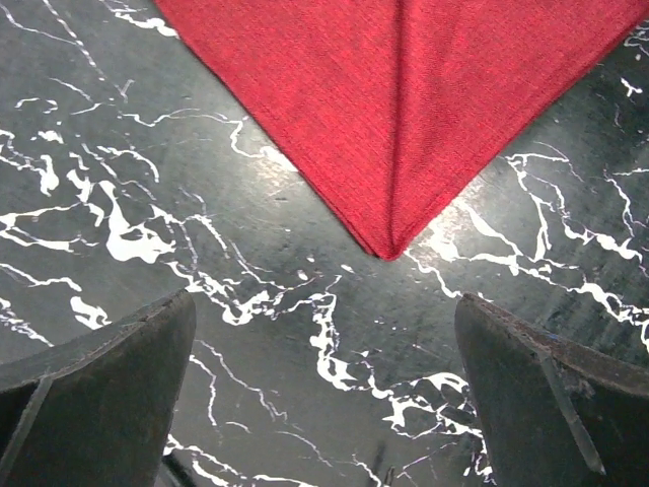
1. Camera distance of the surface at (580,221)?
28.4 cm.
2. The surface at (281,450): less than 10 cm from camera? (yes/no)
No.
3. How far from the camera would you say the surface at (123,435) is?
9.8 cm.
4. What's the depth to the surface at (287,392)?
28.1 cm.
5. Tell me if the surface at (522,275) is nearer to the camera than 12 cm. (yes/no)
No.
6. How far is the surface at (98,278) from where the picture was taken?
27.0 cm.
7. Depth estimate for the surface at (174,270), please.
27.2 cm.
